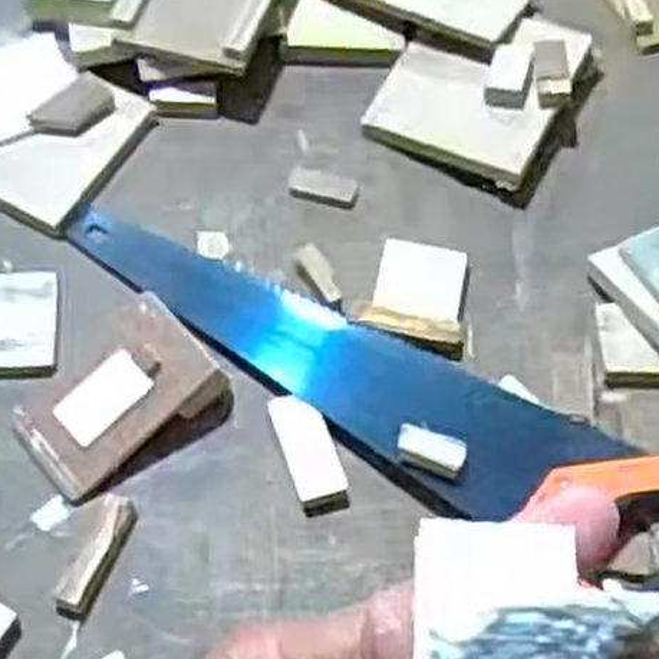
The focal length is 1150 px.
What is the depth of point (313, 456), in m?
0.761
